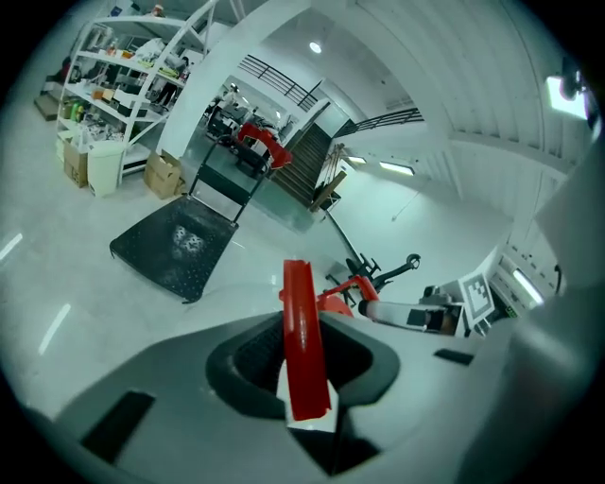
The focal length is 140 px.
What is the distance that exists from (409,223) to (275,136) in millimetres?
3074

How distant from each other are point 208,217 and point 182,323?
0.852 meters

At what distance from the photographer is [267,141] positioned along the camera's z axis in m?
1.864

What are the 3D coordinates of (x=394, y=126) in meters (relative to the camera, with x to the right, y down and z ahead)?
(2.019, -2.489, 2.205)

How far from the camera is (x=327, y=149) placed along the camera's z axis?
5288 millimetres

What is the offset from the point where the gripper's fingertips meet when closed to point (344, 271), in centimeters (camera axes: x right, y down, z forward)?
(72.0, 43.3, 214.5)

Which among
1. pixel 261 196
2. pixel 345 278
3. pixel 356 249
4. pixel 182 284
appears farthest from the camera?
pixel 356 249

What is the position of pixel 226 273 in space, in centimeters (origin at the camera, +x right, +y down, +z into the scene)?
(-60.1, 25.7, 107.1)

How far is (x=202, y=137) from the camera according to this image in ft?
7.744

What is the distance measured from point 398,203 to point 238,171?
3476 millimetres

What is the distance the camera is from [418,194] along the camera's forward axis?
8.305 ft

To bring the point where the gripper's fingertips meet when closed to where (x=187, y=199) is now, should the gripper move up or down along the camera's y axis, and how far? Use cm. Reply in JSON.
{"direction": "up", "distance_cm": 43.3}

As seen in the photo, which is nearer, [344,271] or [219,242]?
[219,242]

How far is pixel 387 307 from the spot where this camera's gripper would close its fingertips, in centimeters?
10.8

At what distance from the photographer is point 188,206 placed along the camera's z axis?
101.4 centimetres

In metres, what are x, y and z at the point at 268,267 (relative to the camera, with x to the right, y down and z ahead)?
(-0.336, 0.267, 1.495)

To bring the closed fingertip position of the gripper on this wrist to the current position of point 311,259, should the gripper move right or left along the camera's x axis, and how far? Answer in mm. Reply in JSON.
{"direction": "right", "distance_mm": 157}

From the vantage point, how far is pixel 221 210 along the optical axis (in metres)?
1.564

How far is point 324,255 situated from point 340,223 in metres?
2.681

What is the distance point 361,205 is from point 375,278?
3.054 meters

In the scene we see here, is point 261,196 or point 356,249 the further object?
point 356,249

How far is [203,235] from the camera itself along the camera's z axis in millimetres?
952

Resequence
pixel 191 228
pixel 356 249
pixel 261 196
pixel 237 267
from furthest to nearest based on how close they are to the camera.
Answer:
pixel 356 249 → pixel 261 196 → pixel 237 267 → pixel 191 228

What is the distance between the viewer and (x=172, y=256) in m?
0.678

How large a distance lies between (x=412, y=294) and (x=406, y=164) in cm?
304.7

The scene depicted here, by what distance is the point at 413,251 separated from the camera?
215.6 centimetres

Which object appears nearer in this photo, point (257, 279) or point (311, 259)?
point (257, 279)
